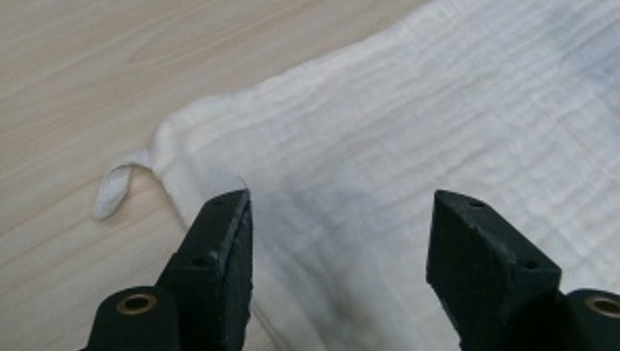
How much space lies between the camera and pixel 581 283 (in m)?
0.151

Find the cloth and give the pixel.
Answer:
(510,118)

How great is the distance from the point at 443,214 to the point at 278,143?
0.095 meters

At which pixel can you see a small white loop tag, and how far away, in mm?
(111,186), 169 mm

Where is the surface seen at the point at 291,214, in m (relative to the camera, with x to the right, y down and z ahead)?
(-0.007, 0.014, 0.164)

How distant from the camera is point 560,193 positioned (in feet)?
0.553

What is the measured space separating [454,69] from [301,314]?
12.5 cm

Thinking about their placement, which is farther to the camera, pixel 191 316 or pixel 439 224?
pixel 439 224

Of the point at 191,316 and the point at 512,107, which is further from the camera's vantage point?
the point at 512,107

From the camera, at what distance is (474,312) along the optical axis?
0.082 meters

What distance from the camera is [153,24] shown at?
215 mm

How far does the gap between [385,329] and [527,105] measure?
0.113m

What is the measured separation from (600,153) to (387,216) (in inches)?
3.52

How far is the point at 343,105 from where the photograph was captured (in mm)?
190

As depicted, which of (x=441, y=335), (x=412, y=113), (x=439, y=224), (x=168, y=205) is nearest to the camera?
(x=439, y=224)

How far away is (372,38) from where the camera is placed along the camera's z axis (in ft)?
0.690

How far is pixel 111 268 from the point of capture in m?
0.153

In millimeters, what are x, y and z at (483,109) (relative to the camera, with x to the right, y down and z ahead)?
(71, -27, 189)

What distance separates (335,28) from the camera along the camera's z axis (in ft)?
0.703
